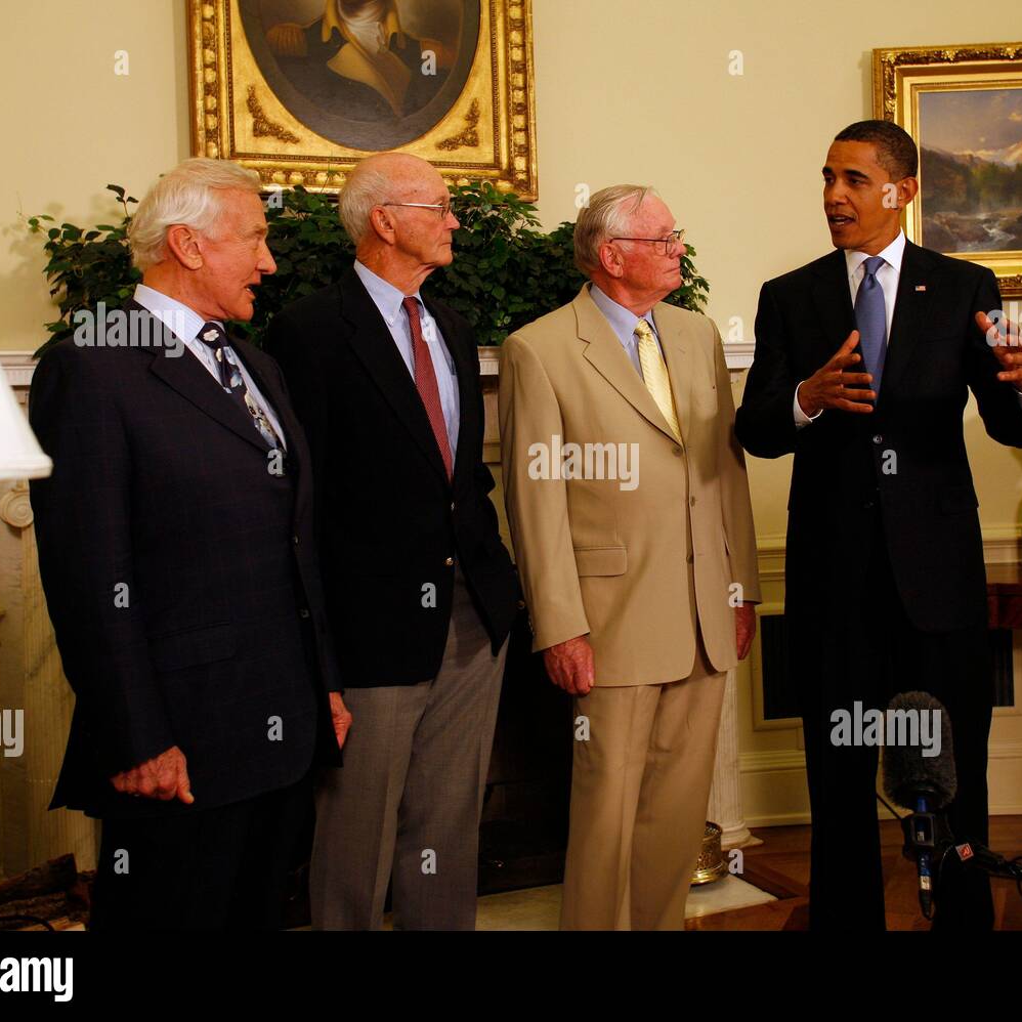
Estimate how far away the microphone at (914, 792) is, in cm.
131.9
